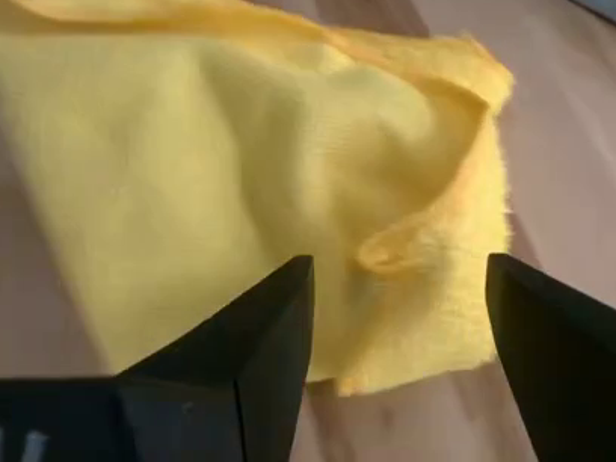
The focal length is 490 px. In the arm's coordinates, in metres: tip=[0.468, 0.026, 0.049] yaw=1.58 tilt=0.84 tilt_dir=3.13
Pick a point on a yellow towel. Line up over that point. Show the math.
Yellow towel: pixel (237, 136)
Going straight down, the gripper lands at: (391, 316)
Gap right in the image ≈ -0.051 m
Gap up in the image ≈ 0.060 m
Image right, in the arm's axes = (cos(yaw), sin(yaw)) = (cos(1.58), sin(1.58)) = (-0.009, 1.000)
Image up, in the arm's axes = (-sin(yaw), cos(yaw)) = (-1.000, -0.009)
Move = gap right * image right + gap up * image up = -0.051 * (-0.009, 1.000) + 0.060 * (-1.000, -0.009) = (-0.060, -0.052) m
Target = tip + move = (0.468, 0.026) + (-0.060, -0.052) = (0.408, -0.026) m
Length of the move = sqrt((-0.060)^2 + (-0.052)^2) = 0.079 m
Lined up before moving (within 0.02 m)? 0.079 >= 0.02, so no
